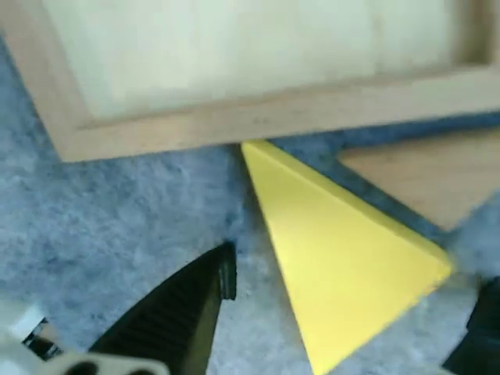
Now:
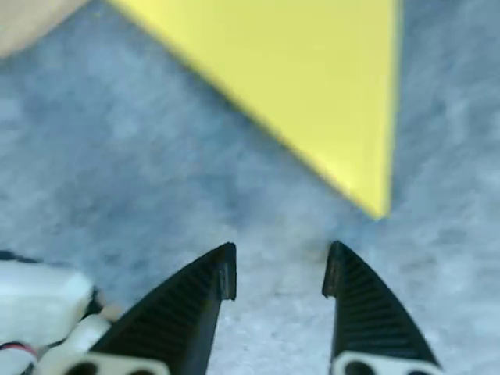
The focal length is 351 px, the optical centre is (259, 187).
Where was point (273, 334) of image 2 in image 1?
out of view
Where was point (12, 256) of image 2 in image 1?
out of view
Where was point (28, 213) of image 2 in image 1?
[3, 244]
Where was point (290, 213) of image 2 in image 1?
[250, 320]
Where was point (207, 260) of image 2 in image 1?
on the gripper
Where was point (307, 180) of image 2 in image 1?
[274, 304]
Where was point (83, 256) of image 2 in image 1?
[46, 293]
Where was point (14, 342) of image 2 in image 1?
out of view
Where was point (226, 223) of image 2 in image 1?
hidden
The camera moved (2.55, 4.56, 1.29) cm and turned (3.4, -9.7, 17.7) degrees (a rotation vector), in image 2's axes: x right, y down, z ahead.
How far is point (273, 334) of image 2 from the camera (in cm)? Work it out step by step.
Match in image 1: out of view, so can't triangulate
Depth by eye ≈ 14.8 cm
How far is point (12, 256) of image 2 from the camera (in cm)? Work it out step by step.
Match in image 1: out of view, so can't triangulate
Depth by eye ≈ 14.6 cm
